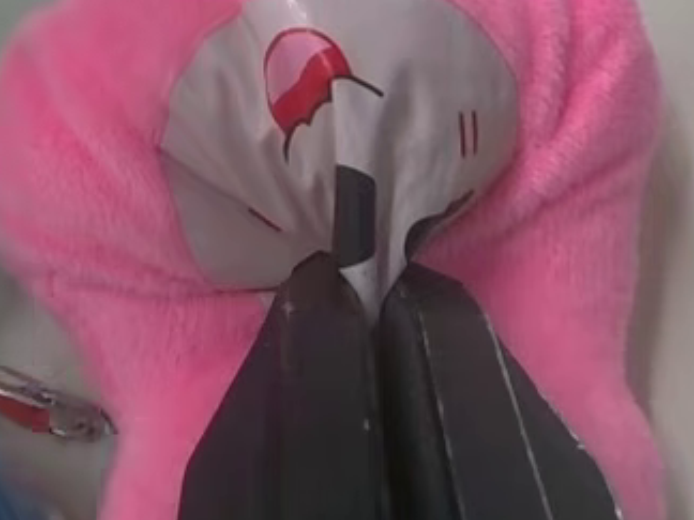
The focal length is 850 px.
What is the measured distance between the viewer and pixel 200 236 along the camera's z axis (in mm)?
107

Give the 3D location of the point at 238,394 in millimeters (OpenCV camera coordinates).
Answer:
(-9, 11, 70)

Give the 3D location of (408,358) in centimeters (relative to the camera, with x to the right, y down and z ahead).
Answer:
(0.5, 0.8, 7.4)

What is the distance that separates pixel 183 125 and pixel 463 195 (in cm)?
3.6

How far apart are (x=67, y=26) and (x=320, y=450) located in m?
0.082

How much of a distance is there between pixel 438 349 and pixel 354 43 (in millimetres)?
42

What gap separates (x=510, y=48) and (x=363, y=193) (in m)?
0.031

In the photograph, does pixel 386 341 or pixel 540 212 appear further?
pixel 540 212

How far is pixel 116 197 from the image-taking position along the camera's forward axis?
109mm

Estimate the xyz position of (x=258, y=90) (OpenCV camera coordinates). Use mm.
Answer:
(-11, -21, 101)

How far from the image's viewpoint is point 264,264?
10.4cm

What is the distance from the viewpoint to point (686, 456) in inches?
4.66

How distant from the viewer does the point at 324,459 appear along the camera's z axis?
6.3 centimetres

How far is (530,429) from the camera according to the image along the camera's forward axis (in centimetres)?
6.7

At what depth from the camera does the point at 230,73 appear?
103mm

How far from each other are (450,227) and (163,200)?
0.037m

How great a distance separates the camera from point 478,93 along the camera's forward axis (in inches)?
4.04

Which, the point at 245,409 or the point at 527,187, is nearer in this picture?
the point at 245,409

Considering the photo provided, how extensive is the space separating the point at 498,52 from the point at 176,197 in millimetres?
44

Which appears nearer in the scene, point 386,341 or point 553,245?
point 386,341

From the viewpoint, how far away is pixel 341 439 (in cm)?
6.5
